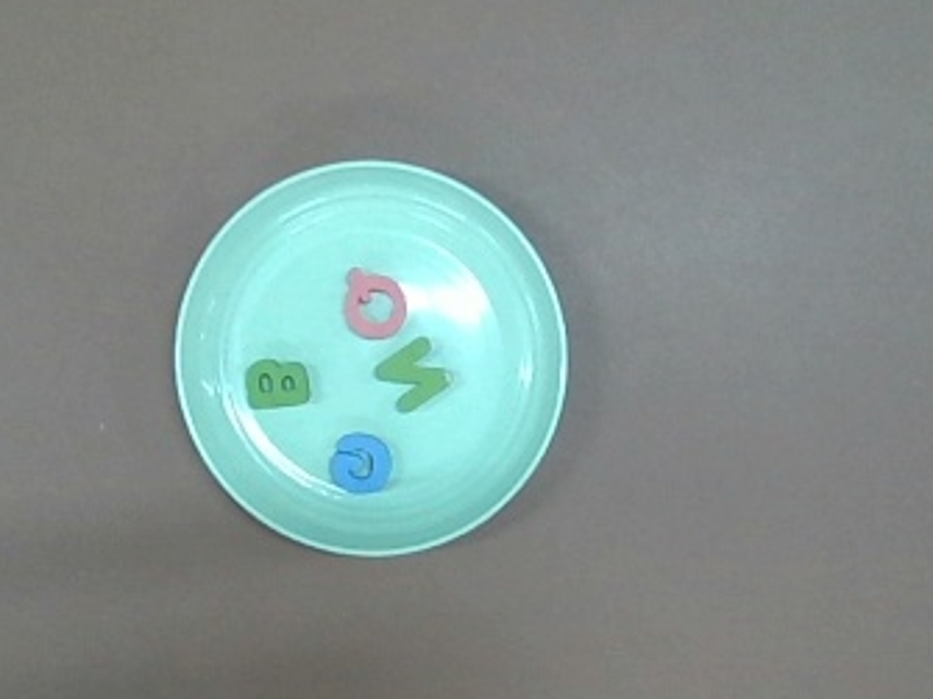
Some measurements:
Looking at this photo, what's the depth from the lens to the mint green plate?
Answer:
565 mm
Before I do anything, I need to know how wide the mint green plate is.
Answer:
199 mm
